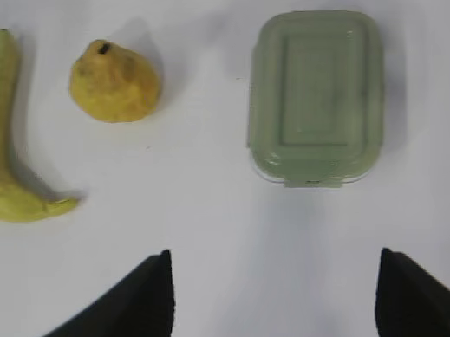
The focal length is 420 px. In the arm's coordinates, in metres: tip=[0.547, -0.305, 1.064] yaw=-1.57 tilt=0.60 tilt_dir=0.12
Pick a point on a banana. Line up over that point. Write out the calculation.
Banana: pixel (12, 202)
Spot straight below the gripper: (293, 269)
Error right in the image ≈ -0.236 m
Error up in the image ≈ 0.059 m
Image right, in the arm's axes = (cos(yaw), sin(yaw)) = (cos(-1.57), sin(-1.57)) = (0.001, -1.000)
Image up, in the arm's axes = (-sin(yaw), cos(yaw)) = (1.000, 0.001)
Move = error right × image right + error up × image up = -0.236 × (0.001, -1.000) + 0.059 × (1.000, 0.001) = (0.059, 0.236) m
Goal = tip + move = (0.547, -0.305) + (0.059, 0.236) = (0.606, -0.069) m
Distance to move = √(0.059² + 0.236²) = 0.243 m
Lined up before the move (within 0.02 m)? 0.243 ≥ 0.02, so no
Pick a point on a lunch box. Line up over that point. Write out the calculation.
Lunch box: pixel (314, 96)
Spot straight below the gripper: (293, 269)
Error right in the image ≈ 0.020 m
Error up in the image ≈ 0.134 m
Image right, in the arm's axes = (cos(yaw), sin(yaw)) = (cos(-1.57), sin(-1.57)) = (0.001, -1.000)
Image up, in the arm's axes = (-sin(yaw), cos(yaw)) = (1.000, 0.001)
Move = error right × image right + error up × image up = 0.020 × (0.001, -1.000) + 0.134 × (1.000, 0.001) = (0.134, -0.020) m
Goal = tip + move = (0.547, -0.305) + (0.134, -0.020) = (0.681, -0.325) m
Distance to move = √(0.134² + (-0.020)²) = 0.135 m
Lined up before the move (within 0.02 m)? 0.135 ≥ 0.02, so no
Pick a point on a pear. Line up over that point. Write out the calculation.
Pear: pixel (115, 82)
Spot straight below the gripper: (293, 269)
Error right in the image ≈ -0.140 m
Error up in the image ≈ 0.150 m
Image right, in the arm's axes = (cos(yaw), sin(yaw)) = (cos(-1.57), sin(-1.57)) = (0.001, -1.000)
Image up, in the arm's axes = (-sin(yaw), cos(yaw)) = (1.000, 0.001)
Move = error right × image right + error up × image up = -0.140 × (0.001, -1.000) + 0.150 × (1.000, 0.001) = (0.150, 0.140) m
Goal = tip + move = (0.547, -0.305) + (0.150, 0.140) = (0.697, -0.165) m
Distance to move = √(0.150² + 0.140²) = 0.205 m
Lined up before the move (within 0.02 m)? 0.205 ≥ 0.02, so no
